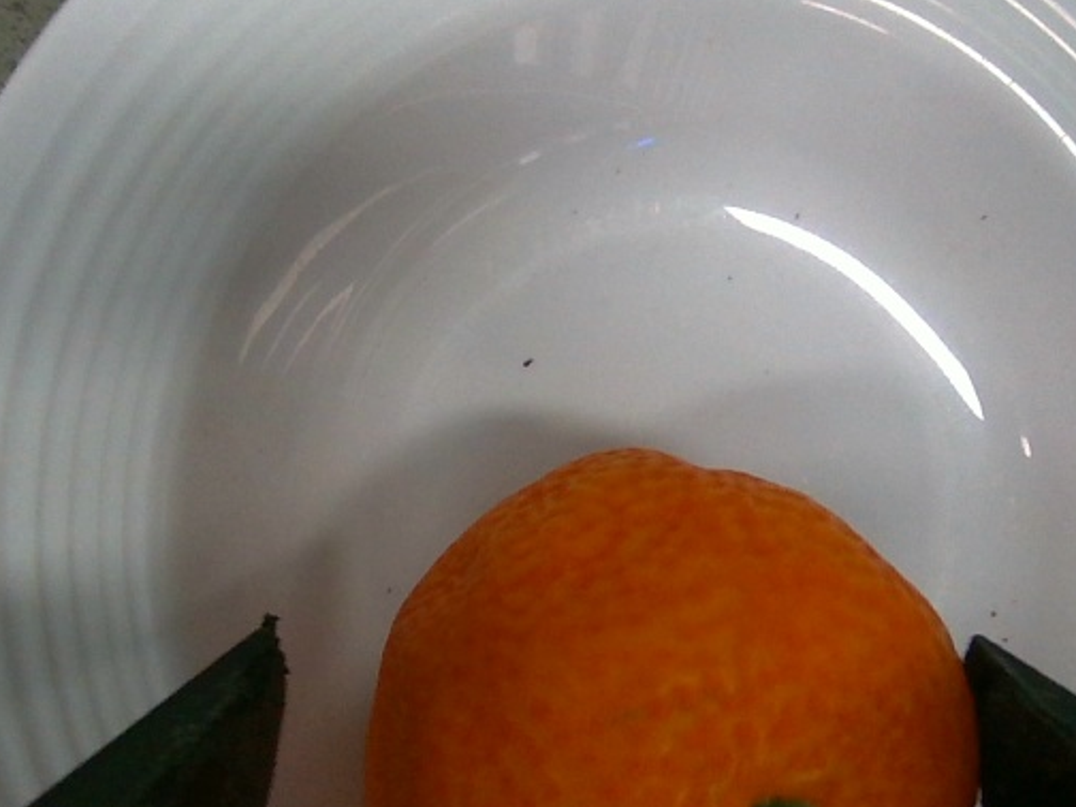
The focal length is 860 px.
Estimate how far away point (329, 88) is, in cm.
11.2
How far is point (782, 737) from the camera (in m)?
0.08
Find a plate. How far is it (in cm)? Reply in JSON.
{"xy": [133, 370], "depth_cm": 10.6}
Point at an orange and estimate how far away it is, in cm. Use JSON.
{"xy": [677, 724], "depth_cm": 7.7}
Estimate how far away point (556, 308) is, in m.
0.14
